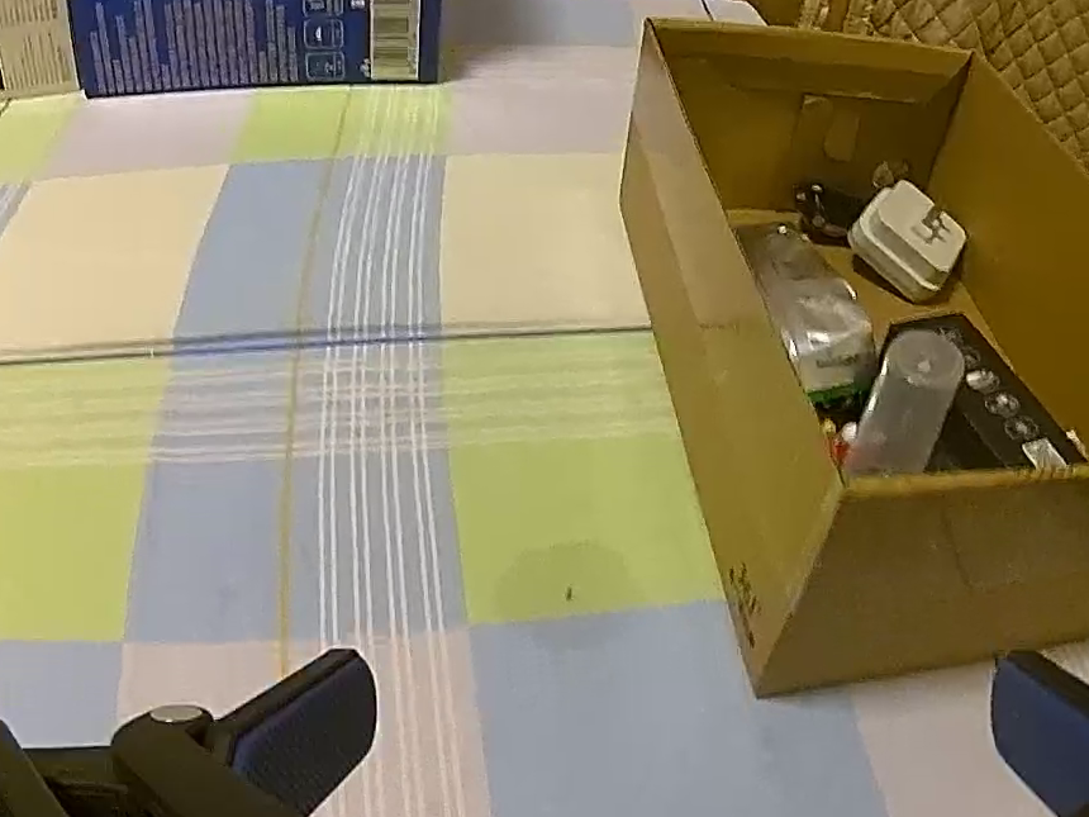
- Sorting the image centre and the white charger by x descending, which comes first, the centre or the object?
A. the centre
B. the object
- B
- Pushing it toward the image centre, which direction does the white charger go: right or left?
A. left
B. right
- A
